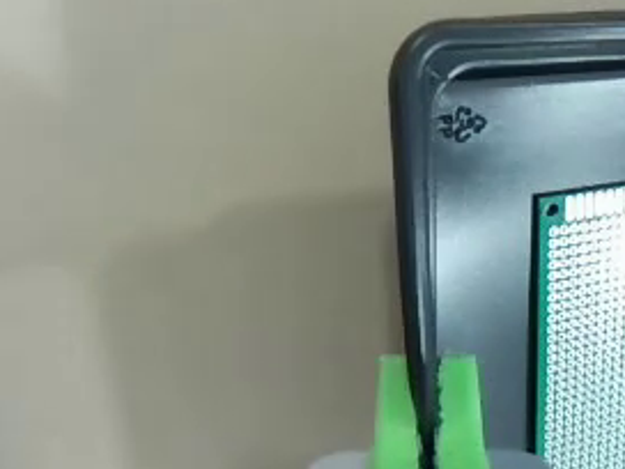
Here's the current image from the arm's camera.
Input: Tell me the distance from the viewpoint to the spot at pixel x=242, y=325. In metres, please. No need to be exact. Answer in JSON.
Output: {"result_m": 0.21}
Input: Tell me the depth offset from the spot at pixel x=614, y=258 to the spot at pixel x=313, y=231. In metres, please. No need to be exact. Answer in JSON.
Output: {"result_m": 0.03}
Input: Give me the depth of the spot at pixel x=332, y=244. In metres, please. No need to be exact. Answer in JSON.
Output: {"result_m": 0.21}
